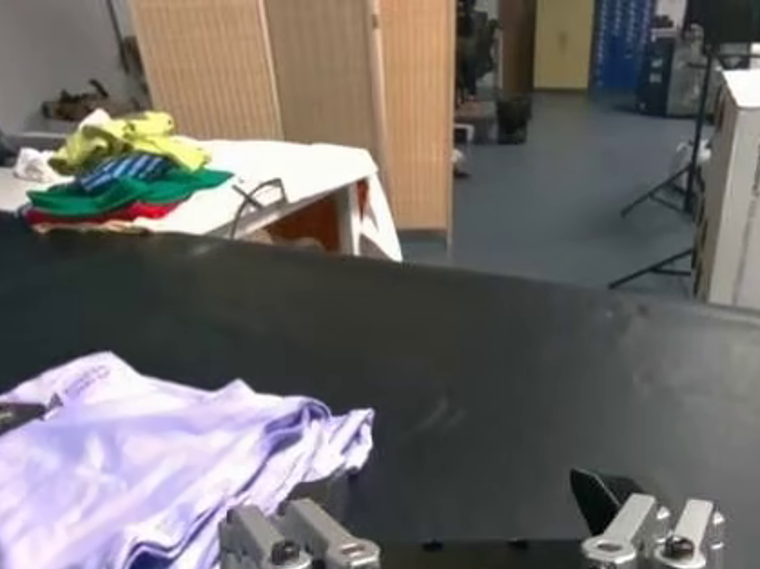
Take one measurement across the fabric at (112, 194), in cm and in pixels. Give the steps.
Physical size ≈ 31.2 cm
Opposite edges: (33, 206), (228, 179)
Size in pixels = √((228 - 33)² + (206 - 179)²) = 197 px
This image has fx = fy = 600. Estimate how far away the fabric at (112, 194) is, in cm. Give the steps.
Depth = focal length × physical size / size in pixels = 600 × 31.2 / 197 = 95.0 cm
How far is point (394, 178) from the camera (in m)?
2.742
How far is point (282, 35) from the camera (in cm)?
228.0
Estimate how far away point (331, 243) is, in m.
1.459
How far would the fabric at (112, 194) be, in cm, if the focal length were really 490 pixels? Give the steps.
Depth = focal length × physical size / size in pixels = 490 × 31.2 / 197 = 77.6 cm
